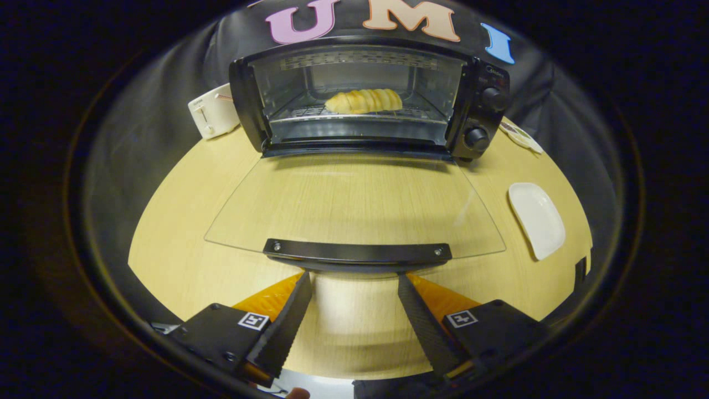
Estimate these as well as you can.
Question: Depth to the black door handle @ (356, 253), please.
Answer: approx. 129 mm

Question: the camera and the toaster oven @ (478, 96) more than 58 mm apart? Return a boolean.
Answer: true

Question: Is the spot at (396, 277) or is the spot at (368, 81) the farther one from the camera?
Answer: the spot at (368, 81)

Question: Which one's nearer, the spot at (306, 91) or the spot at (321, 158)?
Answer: the spot at (321, 158)

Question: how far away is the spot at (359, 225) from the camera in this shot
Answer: approx. 188 mm

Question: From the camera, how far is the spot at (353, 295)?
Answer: approx. 142 mm

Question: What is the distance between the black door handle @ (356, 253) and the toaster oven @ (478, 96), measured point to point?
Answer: approx. 239 mm

